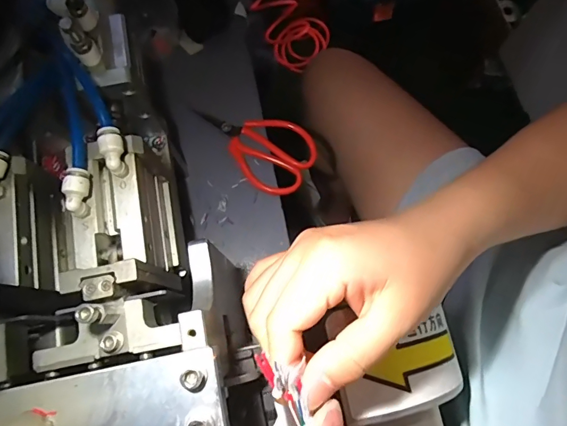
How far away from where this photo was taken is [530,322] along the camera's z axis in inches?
11.60

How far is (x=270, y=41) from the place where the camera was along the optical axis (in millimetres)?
1036

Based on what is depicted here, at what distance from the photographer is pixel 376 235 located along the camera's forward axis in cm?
20.3

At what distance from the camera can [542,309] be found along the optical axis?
29.1 centimetres

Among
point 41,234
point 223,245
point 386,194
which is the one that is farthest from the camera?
point 386,194

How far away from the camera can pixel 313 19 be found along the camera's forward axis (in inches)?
45.91

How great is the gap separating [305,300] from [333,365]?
0.032m

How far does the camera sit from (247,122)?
0.433 meters

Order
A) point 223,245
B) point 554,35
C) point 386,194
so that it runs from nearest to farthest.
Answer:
point 223,245
point 386,194
point 554,35

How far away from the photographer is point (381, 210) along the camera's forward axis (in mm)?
560

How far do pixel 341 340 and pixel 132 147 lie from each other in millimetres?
165

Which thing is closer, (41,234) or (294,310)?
(294,310)

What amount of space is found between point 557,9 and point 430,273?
0.879 m

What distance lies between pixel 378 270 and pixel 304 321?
0.040 metres

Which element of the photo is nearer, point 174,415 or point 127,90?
point 174,415

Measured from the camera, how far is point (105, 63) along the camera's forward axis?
0.276 meters

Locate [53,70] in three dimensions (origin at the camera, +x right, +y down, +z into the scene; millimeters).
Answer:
(-173, -108, 321)

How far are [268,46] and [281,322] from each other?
3.169 ft

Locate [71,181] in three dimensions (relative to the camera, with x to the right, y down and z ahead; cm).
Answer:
(-11.5, -1.7, 23.1)

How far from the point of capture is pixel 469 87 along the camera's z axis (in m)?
1.197

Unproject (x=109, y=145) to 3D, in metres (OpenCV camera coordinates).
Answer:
(-0.097, -0.037, 0.236)

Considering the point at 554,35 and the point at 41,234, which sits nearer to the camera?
the point at 41,234

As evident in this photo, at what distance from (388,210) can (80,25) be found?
40.3 centimetres
